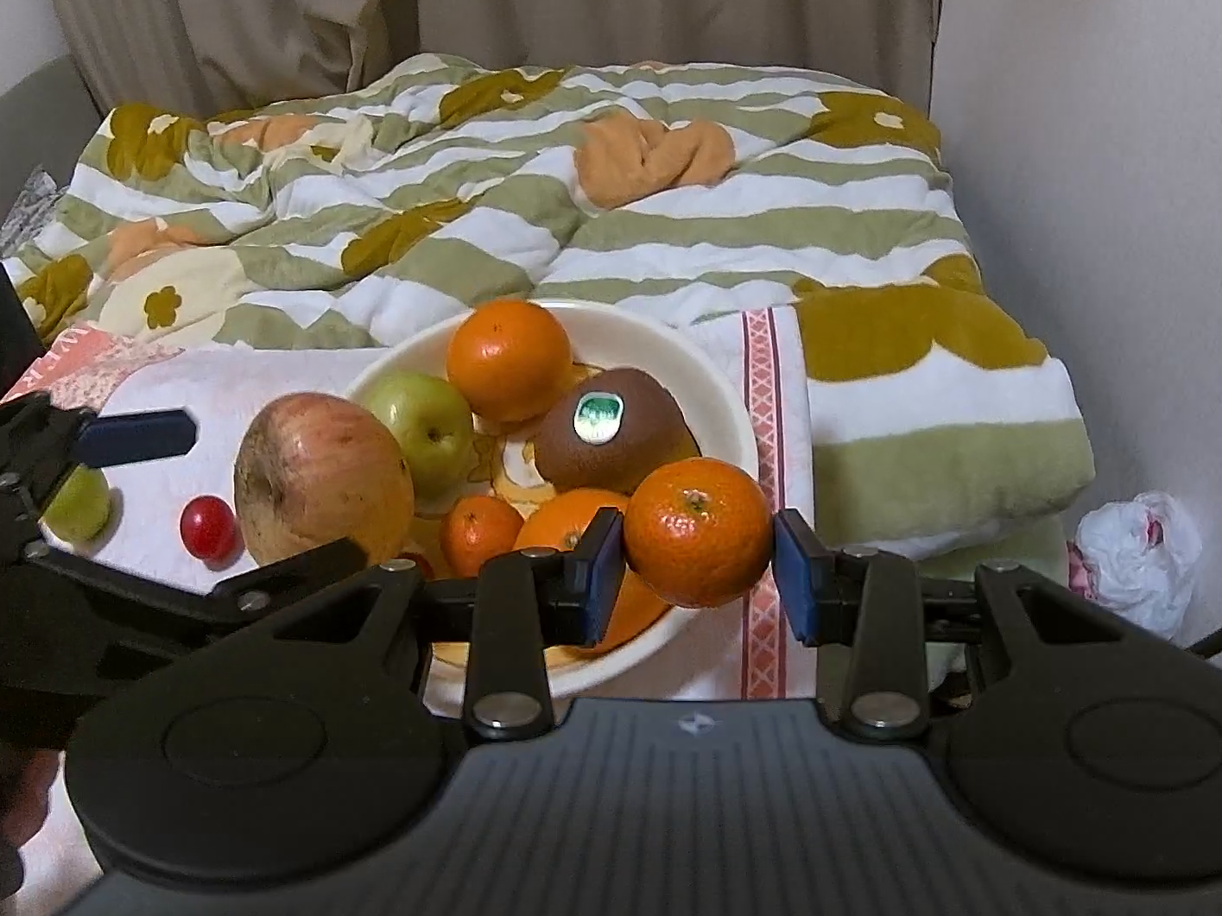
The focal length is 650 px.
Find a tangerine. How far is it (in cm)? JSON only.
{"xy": [699, 530], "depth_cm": 12.9}
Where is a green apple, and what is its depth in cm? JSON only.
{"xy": [429, 427], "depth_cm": 24.7}
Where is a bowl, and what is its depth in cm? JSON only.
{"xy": [729, 401], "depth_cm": 27.1}
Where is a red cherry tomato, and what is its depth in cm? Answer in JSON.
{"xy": [207, 525], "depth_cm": 23.9}
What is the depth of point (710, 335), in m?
0.365
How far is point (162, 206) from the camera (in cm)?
80.6
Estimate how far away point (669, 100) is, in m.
1.022
